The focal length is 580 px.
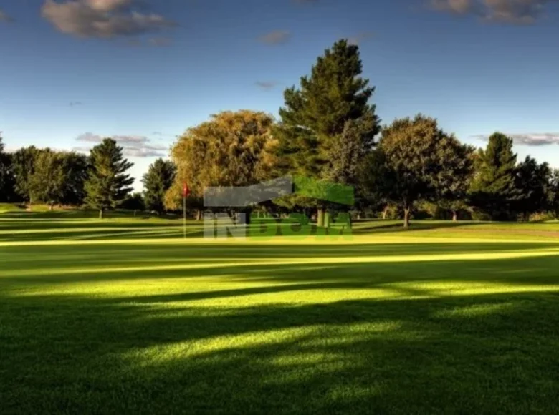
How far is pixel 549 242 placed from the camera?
35281 millimetres

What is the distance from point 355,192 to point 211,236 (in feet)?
61.4

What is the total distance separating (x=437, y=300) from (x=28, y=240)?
32798 mm

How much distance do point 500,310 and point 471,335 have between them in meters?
1.54

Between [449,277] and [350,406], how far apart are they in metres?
8.38

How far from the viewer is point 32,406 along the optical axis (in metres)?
4.47

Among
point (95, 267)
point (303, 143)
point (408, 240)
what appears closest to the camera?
point (95, 267)

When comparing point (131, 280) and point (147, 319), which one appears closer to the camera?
point (147, 319)

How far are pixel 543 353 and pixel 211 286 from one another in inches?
247

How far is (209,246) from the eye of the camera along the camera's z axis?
28141mm

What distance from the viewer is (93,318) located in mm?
7570

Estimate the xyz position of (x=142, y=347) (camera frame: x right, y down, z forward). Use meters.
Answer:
(-1.44, 1.48, 6.11)

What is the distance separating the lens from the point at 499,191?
78312 mm

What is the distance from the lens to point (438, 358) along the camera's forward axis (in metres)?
5.88

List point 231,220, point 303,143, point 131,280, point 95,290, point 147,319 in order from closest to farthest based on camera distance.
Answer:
point 147,319
point 95,290
point 131,280
point 303,143
point 231,220

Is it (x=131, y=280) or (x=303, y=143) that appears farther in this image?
(x=303, y=143)

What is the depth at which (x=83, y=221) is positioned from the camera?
74.8m

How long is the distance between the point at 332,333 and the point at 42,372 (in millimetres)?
3163

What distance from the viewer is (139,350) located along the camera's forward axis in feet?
19.6

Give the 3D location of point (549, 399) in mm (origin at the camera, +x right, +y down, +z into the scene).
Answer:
(2223, 1586, 4777)

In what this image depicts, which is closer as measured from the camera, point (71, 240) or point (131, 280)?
point (131, 280)

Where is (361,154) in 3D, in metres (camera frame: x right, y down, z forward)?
(7.89, -5.13, 55.72)

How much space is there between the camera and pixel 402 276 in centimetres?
1257
